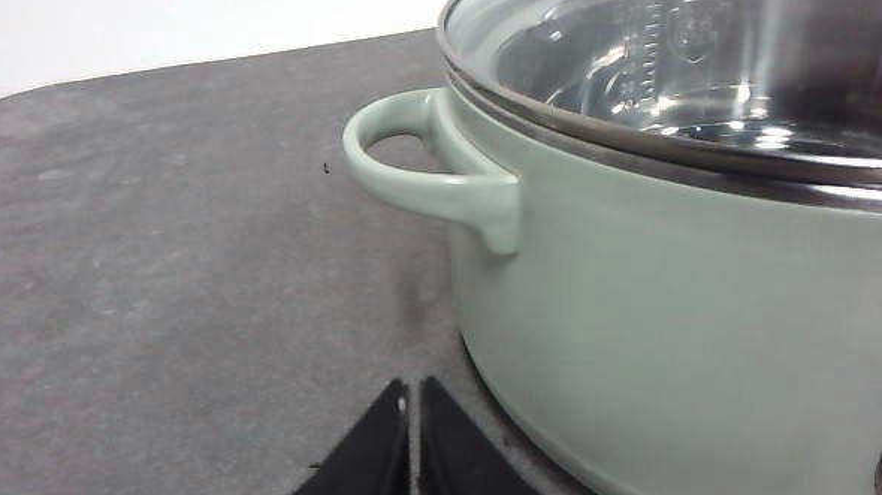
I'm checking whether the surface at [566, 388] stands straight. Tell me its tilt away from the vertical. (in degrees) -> ~3°
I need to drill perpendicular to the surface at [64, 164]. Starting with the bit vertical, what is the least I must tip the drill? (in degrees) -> ~0°
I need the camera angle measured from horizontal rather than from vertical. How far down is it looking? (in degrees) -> ~34°
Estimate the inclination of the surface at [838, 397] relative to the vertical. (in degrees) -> ~2°
